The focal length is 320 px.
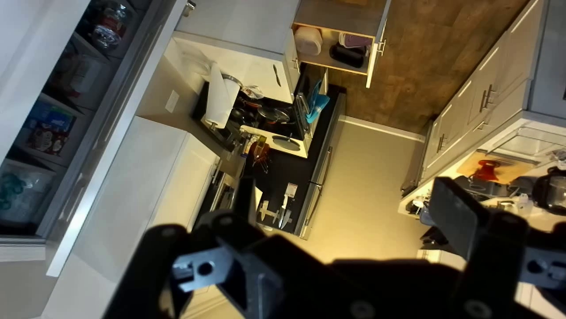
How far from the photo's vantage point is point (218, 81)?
1959 mm

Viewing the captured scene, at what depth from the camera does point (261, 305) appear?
0.328 ft

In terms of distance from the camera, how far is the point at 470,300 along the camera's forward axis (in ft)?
0.237

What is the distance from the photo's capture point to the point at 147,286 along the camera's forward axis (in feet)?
0.281

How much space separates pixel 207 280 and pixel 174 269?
20 millimetres

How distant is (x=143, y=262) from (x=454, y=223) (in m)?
0.122

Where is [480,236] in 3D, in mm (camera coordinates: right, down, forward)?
(62, 24, 104)

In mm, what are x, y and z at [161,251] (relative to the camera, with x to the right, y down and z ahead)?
(-38, 28, 99)

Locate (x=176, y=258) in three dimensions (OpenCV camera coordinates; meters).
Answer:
(-0.034, 0.030, 0.101)

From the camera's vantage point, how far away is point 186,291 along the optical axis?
11.3cm

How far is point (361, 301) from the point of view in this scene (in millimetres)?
72

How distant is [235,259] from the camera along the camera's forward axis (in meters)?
0.106

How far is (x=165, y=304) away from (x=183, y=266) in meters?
0.026

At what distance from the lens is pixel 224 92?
6.452ft

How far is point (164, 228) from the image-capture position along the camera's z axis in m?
0.108

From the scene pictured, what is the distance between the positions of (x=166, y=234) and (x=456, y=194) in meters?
0.117

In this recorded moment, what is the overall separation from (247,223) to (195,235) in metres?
0.019
